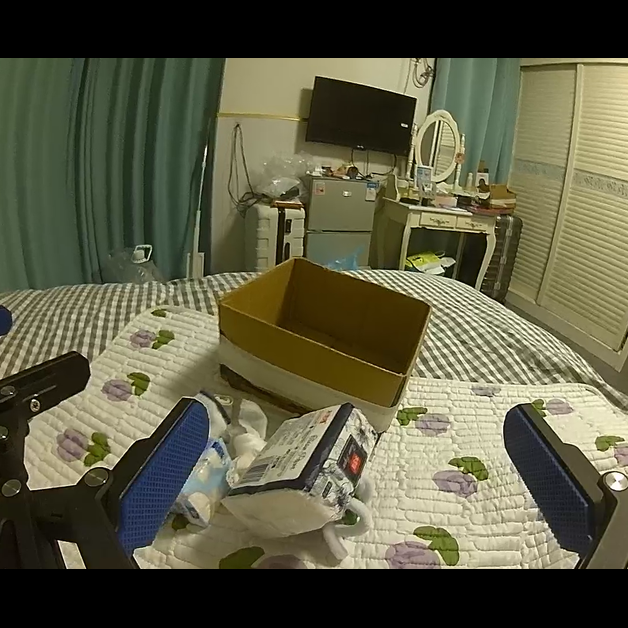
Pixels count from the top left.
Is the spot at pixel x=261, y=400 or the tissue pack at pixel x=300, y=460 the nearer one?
The tissue pack at pixel x=300, y=460

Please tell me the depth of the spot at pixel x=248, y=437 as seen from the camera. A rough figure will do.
13 inches

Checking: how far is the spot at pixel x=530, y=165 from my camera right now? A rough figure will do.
86 inches

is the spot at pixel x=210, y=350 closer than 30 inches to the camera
Yes

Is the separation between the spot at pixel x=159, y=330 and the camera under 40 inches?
Yes

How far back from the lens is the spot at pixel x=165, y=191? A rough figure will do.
78 inches

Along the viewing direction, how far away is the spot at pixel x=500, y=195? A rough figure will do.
84 inches

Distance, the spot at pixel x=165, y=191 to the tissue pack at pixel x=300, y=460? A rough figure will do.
84 inches

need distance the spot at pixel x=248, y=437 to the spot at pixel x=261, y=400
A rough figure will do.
4 inches

